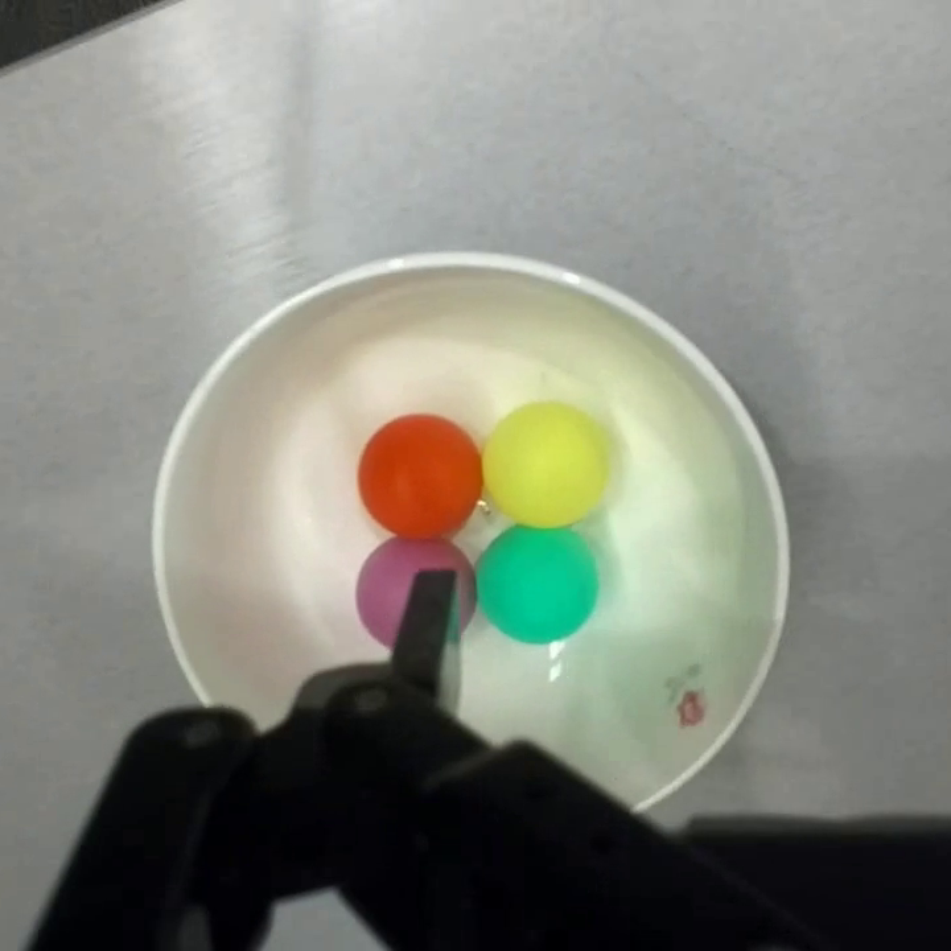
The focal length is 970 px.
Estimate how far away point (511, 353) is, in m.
0.31
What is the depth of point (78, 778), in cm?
38.7
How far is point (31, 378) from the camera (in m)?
0.34
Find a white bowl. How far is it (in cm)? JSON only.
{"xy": [456, 334], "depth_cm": 30.4}
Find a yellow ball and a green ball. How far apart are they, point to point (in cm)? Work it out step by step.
Yellow ball: at (544, 451), depth ~ 29.2 cm
Green ball: at (539, 585), depth ~ 30.0 cm
Offset across the image ~ 4.2 cm
Depth offset = 30.0 - 29.2 = 0.8 cm
Straight-line distance = sqrt(offset across the image**2 + depth offset**2) = sqrt(4.2**2 + 0.8**2) = 4.3 cm
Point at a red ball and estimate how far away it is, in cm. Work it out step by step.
Position in the image: (422, 464)
Edges: (358, 476), (481, 476)
Size in the image = 481 - 358 = 123 px
Real size ~ 3.8 cm
Depth = focal length * real size / size in the image = 970 * 3.8 / 123 = 30.0 cm
